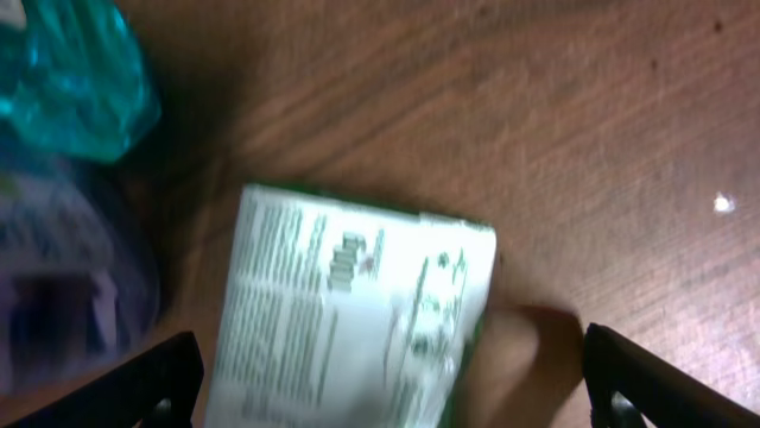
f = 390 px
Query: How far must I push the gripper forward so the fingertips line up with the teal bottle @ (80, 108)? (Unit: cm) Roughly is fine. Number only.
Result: 2
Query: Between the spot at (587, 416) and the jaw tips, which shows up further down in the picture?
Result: the spot at (587, 416)
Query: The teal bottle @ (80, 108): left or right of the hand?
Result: left
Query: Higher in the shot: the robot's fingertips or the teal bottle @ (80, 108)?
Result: the teal bottle @ (80, 108)
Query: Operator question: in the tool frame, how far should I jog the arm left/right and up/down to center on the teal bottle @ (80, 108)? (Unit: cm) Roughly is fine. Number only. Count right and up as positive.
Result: [-7, 6]
